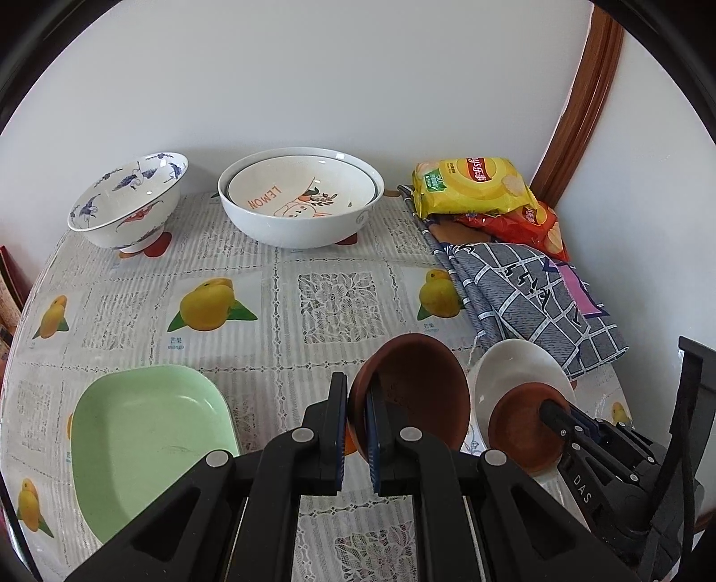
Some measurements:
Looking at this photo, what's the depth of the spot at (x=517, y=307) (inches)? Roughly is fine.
The camera is 9 inches from the spot at (x=517, y=307).

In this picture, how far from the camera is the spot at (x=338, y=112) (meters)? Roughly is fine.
The depth is 0.33 meters.

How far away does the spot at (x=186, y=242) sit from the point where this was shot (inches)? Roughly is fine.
Close to 11 inches.

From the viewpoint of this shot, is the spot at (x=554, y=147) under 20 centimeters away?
No.

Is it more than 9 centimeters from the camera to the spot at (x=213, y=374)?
Yes.

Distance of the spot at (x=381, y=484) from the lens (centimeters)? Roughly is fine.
About 6 centimeters.

